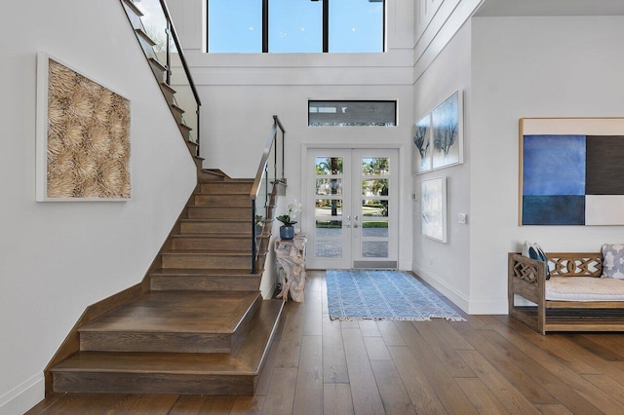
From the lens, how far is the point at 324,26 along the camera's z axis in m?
6.69

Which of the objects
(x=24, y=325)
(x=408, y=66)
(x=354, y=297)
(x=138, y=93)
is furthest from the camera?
(x=408, y=66)

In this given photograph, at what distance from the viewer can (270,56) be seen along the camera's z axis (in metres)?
6.48

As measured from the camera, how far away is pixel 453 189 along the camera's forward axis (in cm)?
452

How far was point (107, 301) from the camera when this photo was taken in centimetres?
302

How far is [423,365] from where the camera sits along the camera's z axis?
9.05 feet

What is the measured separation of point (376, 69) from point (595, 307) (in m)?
4.85

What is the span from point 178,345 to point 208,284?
42.8 inches

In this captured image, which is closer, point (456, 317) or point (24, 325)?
point (24, 325)

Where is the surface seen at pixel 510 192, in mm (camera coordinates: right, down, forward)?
(2224, -169, 4004)

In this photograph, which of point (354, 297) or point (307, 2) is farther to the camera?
point (307, 2)

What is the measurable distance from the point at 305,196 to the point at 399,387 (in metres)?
4.38

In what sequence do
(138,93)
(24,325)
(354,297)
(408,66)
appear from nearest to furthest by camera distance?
(24,325) < (138,93) < (354,297) < (408,66)

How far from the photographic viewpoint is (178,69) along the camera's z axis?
484cm

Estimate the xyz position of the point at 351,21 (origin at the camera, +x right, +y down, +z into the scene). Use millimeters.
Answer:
(738, -3469, 6672)

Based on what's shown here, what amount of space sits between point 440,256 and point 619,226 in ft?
6.54

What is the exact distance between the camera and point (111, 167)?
3.01m

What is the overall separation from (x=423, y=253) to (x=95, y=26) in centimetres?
514

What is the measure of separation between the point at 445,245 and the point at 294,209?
2.15 meters

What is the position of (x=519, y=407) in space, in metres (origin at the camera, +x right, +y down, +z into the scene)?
(1.27, 1.23, 2.20)

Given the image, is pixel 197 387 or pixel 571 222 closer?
pixel 197 387

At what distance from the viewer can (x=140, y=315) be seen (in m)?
2.97

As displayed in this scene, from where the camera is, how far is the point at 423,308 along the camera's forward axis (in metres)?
4.21
